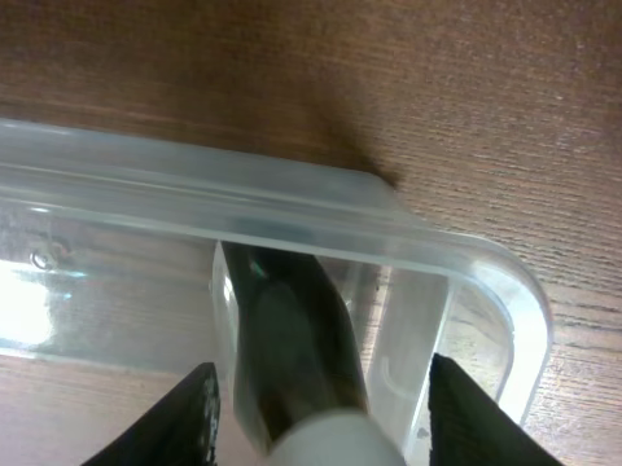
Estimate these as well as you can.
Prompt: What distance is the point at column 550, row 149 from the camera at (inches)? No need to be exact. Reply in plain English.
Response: The point at column 550, row 149 appears at a camera distance of 6 inches.

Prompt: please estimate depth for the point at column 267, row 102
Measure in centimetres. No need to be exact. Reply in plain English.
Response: Along the camera's viewing axis, the point at column 267, row 102 is 16 centimetres out.

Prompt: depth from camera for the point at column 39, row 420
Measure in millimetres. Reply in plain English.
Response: The distance from the camera to the point at column 39, row 420 is 219 millimetres.

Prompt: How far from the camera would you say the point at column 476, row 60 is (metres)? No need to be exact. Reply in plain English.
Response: Seen from the camera, the point at column 476, row 60 lies at a depth of 0.15 metres.

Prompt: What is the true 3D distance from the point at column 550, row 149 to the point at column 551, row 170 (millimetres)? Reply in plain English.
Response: The 3D distance between the point at column 550, row 149 and the point at column 551, row 170 comes to 8 millimetres.

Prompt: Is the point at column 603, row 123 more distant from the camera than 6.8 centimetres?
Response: yes

